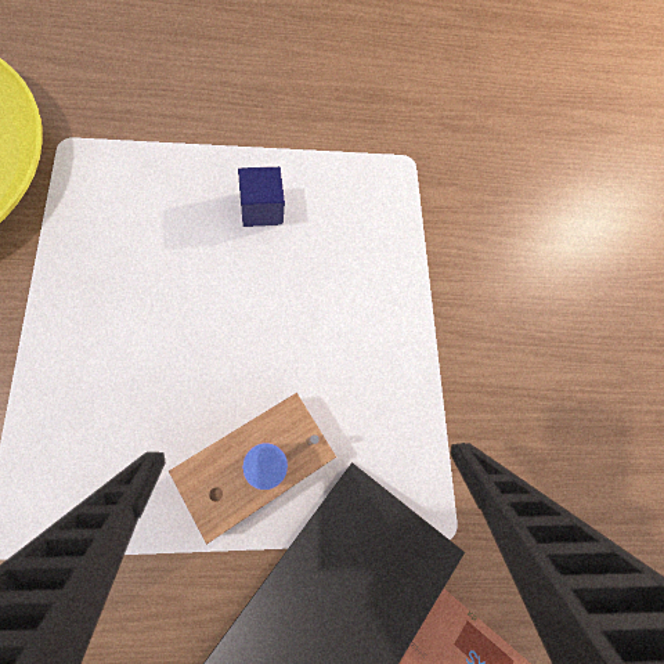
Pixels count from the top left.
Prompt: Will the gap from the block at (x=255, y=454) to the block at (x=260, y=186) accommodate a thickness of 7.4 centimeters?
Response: Yes.

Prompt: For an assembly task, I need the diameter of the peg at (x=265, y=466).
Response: About 2.1 centimeters.

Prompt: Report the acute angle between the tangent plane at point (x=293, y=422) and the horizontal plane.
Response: About 0°.

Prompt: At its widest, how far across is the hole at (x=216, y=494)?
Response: About 0.7 centimeters.

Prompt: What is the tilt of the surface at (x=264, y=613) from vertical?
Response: About 75°.

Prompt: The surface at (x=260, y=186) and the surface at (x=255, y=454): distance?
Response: About 17.4 centimeters.

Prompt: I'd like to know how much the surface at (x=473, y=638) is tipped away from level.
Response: About 0°.

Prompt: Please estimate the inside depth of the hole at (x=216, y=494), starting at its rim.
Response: About 0.4 centimeters.

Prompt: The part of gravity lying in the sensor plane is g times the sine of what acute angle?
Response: About 19°.

